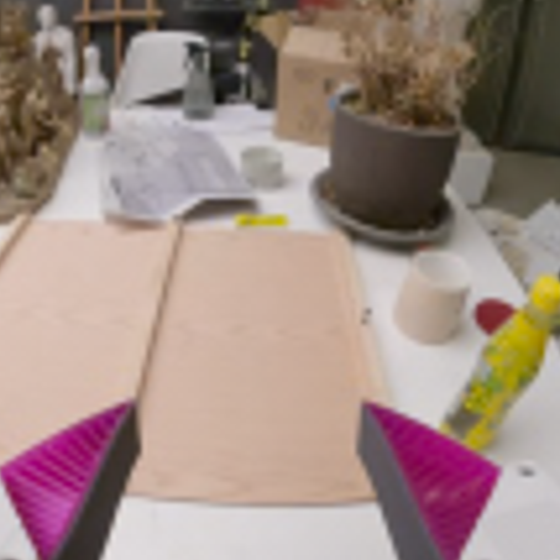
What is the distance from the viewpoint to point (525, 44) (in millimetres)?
2778

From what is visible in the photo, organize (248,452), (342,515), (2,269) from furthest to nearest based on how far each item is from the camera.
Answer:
(2,269) > (248,452) > (342,515)

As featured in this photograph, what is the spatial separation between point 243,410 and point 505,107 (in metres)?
3.552

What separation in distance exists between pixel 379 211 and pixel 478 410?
16.32 inches

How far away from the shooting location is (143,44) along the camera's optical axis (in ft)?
5.960

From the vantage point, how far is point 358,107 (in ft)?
2.452

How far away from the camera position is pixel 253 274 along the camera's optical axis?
67.2cm

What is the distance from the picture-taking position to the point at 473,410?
16.72 inches

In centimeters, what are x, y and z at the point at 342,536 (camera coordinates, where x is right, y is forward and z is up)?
(6.3, 38.6, -24.7)

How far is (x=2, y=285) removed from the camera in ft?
1.944

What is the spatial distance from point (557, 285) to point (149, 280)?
19.80 inches

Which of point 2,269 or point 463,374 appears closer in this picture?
point 463,374

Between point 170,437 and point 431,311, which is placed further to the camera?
point 431,311

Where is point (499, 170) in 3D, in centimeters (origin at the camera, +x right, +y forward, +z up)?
(164.4, 305.2, 77.8)

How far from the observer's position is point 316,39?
97.3 cm

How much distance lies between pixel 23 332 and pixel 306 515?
413 mm

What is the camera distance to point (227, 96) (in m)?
1.847

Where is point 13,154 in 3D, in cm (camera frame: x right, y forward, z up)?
(-51.1, 74.8, 23.3)

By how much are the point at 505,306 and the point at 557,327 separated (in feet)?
1.810

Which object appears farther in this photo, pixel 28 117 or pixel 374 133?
pixel 28 117

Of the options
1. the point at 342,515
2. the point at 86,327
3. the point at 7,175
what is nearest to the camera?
the point at 342,515

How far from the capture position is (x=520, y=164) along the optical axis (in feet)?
10.473

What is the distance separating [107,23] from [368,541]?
9.290ft
